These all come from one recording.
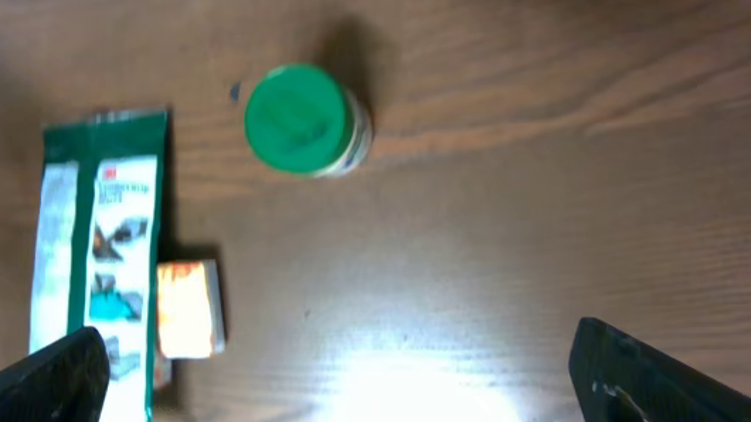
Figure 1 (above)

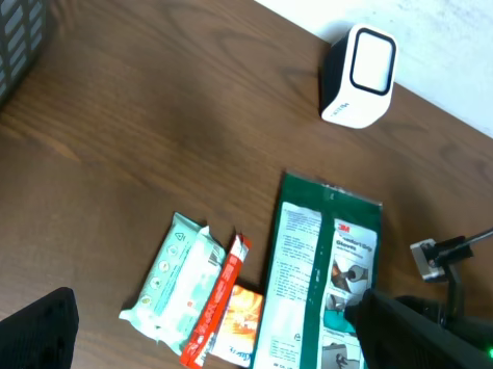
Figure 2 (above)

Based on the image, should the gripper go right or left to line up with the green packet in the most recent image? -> Left
